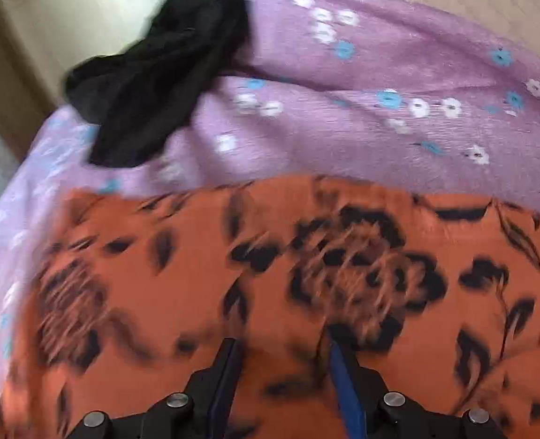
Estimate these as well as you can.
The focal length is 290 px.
> camera to point 262,113 distance pls
Reply in plain English.
Depth: 24.0 cm.
> Depth reading at point 456,273? Reply in plain English.
10.9 cm from the camera.
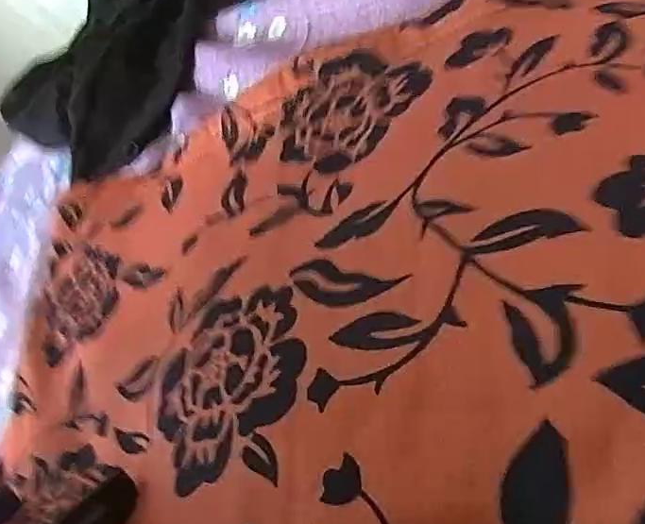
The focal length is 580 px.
> camera to point 76,122 distance pls
Reply in plain English.
Depth: 48.7 cm.
> Depth reading at point 157,453? Reply in plain English.
19.9 cm from the camera.
